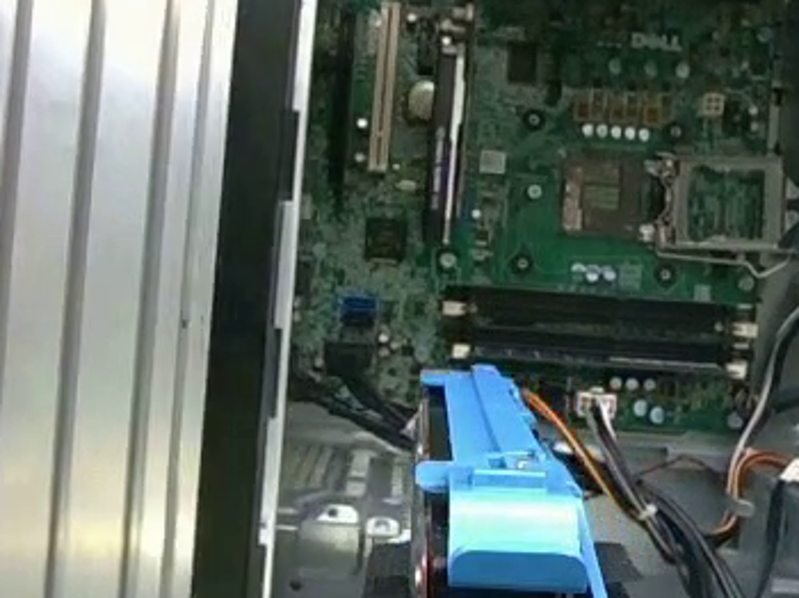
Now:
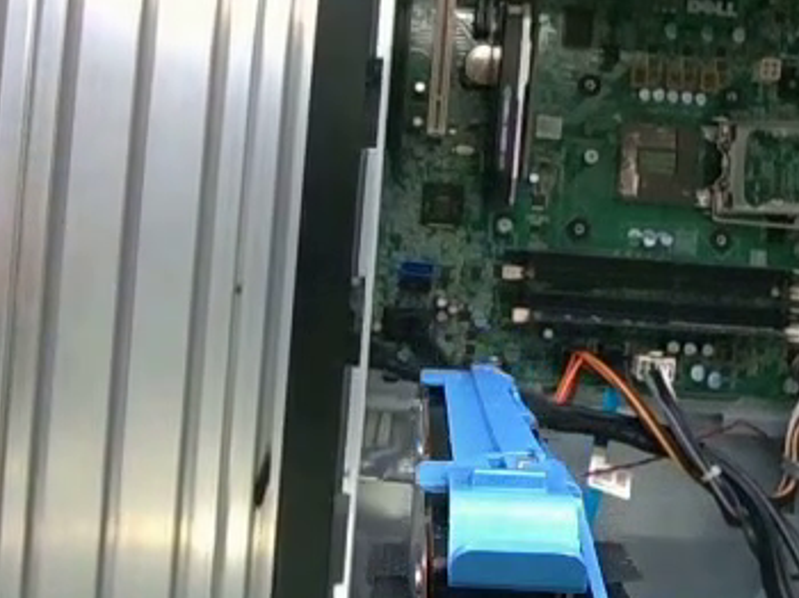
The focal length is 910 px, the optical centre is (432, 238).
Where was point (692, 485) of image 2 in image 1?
[628, 523]
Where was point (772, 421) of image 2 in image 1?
[717, 455]
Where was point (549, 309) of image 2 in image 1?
[490, 344]
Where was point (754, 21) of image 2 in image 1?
[699, 55]
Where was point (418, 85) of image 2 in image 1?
[360, 121]
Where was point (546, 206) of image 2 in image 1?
[490, 241]
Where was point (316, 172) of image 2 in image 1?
[231, 224]
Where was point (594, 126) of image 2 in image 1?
[538, 161]
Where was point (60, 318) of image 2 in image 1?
[7, 351]
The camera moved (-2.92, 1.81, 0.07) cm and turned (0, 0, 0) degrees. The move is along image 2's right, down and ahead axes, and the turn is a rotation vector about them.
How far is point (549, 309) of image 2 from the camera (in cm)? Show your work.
In image 1: (490, 344)
Lens distortion: small
Corrected for the turn = (490, 344) rotated by (0, 0, 0) degrees = (490, 344)
Disparity in x = 490 - 549 = -59 px
Pixels from centre = 490 - 432 = 58 px
Depth = (focal length * move right - pixels from centre * move ahead) / disparity = (910 * (-2.92) - 58 * 0.07) / (-59) = (-2657.2 - 4.06) / (-59) = -2661.26 / (-59) = 45.1 cm
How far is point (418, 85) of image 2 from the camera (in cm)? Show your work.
In image 1: (360, 121)
Lens distortion: small
Corrected for the turn = (360, 121) rotated by (0, 0, 0) degrees = (360, 121)
Disparity in x = 360 - 418 = -58 px
Pixels from centre = 360 - 432 = -72 px
Depth = (focal length * move right - pixels from centre * move ahead) / disparity = (910 * (-2.92) - (-72) * 0.07) / (-58) = (-2657.2 - (-5.04)) / (-58) = -2652.16 / (-58) = 45.7 cm
